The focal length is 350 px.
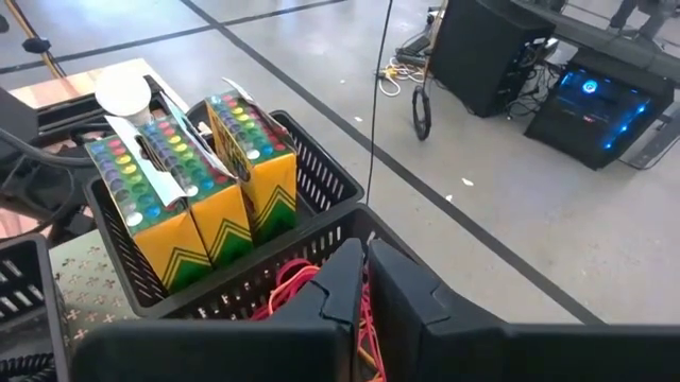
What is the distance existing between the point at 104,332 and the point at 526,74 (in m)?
2.65

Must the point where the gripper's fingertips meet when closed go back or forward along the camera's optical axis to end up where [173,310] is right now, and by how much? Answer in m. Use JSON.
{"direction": "forward", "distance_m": 0.066}

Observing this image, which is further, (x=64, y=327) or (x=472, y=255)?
(x=472, y=255)

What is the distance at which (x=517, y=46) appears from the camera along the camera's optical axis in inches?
76.61

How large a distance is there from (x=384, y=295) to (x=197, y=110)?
0.53 m

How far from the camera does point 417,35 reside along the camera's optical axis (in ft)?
9.95

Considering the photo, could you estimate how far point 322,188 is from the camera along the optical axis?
274 mm

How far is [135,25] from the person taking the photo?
263.5 centimetres

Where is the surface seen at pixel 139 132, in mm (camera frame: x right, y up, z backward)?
(-109, 34, -189)

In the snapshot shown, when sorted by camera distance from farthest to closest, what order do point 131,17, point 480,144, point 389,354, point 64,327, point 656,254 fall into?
1. point 131,17
2. point 480,144
3. point 656,254
4. point 64,327
5. point 389,354

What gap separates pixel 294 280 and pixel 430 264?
1.33 metres

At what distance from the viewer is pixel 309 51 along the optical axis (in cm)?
264.4

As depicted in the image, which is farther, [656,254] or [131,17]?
[131,17]

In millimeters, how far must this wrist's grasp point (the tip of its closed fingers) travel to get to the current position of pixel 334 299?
45

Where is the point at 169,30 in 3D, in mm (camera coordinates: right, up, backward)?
(-1301, 1269, -2656)

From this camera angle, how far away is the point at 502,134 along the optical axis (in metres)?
2.16

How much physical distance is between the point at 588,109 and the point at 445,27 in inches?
39.97

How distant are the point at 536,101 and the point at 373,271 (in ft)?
8.91

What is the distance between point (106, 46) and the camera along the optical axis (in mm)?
2396

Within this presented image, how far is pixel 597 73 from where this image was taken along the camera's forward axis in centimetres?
181.8

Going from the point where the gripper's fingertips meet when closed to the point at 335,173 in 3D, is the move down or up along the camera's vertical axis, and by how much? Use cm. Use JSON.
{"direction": "up", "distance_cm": 3.3}

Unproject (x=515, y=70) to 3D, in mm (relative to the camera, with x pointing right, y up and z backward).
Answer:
(1116, 763, -2126)

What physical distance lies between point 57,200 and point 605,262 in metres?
1.96

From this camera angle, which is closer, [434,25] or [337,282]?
[337,282]

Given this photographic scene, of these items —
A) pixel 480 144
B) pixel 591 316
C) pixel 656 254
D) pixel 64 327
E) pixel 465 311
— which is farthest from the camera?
pixel 480 144

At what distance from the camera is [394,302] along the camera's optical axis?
0.08 meters

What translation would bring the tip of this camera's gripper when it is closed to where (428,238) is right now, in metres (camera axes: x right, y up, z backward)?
(0.401, -0.184, -1.430)
